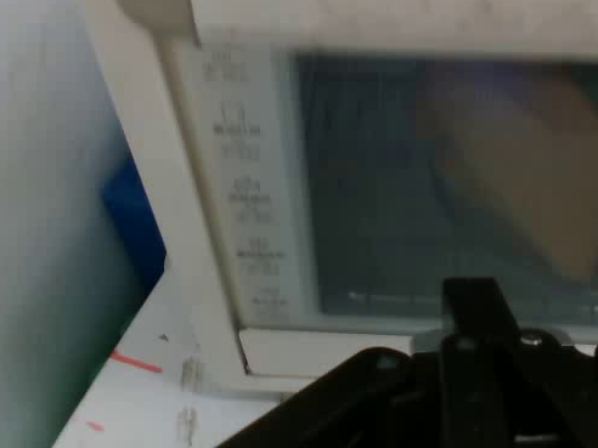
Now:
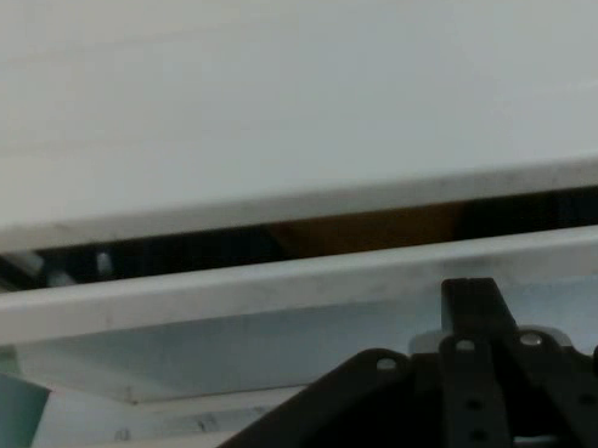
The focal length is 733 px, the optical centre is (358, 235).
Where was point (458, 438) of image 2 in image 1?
on the gripper
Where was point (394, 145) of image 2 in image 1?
out of view
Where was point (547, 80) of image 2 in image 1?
out of view
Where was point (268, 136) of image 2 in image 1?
out of view
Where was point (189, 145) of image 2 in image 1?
out of view
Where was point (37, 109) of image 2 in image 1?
out of view
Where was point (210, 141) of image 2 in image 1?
out of view
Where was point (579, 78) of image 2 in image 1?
out of view
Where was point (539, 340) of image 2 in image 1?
on the gripper
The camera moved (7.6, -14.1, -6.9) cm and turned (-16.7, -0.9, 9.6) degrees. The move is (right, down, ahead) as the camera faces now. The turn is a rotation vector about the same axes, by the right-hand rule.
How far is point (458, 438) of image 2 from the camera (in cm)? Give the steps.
In image 1: it moves with the camera, so can't triangulate
Estimated depth ~ 11.1 cm
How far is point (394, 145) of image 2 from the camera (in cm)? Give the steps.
In image 1: out of view, so can't triangulate
Estimated depth ~ 18.7 cm
